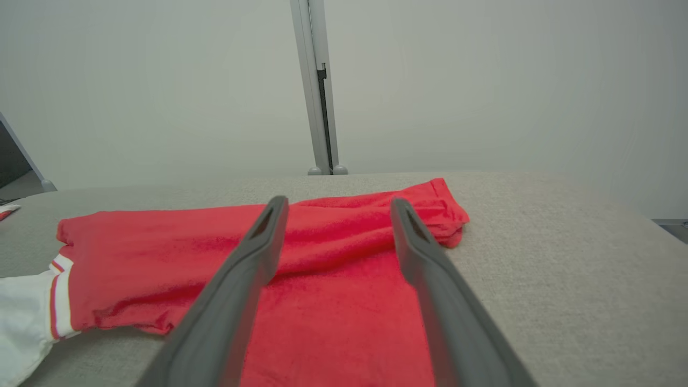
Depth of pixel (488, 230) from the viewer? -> 26.6 centimeters
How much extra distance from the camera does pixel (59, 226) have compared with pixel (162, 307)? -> 8.3 centimeters
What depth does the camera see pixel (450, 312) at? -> 6.3 centimeters
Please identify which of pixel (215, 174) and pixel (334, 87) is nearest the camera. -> Pixel (334, 87)
